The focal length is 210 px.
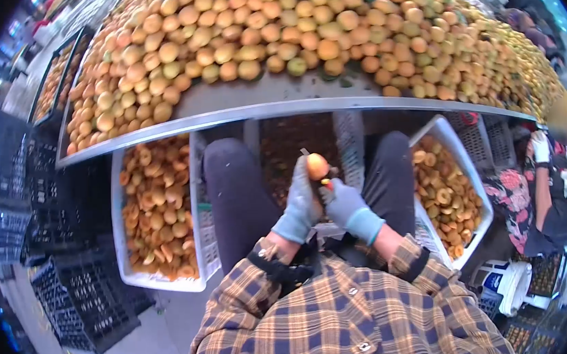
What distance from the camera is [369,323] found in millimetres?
197

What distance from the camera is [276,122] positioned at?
87.9cm

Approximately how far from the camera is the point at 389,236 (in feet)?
1.09

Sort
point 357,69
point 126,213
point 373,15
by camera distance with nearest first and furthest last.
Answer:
point 373,15 < point 357,69 < point 126,213

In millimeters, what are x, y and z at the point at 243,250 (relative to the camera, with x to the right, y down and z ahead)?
(-75, 138, 378)

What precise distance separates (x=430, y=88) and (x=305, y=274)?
54.9 cm

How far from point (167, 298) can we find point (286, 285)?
799mm

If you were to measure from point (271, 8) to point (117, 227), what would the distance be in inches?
32.72

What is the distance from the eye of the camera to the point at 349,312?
0.23m

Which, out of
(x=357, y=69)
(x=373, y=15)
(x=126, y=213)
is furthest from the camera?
(x=126, y=213)

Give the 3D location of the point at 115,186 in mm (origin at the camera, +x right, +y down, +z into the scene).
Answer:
(-610, 34, 581)

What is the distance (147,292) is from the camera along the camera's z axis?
0.72 meters

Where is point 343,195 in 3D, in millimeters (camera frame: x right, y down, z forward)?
(113, 35, 385)

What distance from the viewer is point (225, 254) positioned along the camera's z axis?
39.7 centimetres

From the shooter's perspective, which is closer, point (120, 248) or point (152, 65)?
point (152, 65)

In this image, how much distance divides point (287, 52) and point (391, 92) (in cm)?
28.1

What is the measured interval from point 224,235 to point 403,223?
38.3 cm

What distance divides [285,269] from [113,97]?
60.3 centimetres

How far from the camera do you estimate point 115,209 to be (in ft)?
1.87

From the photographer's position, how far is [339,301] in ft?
0.83

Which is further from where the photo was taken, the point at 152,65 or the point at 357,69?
the point at 357,69

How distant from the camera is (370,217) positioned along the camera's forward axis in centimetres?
35.7
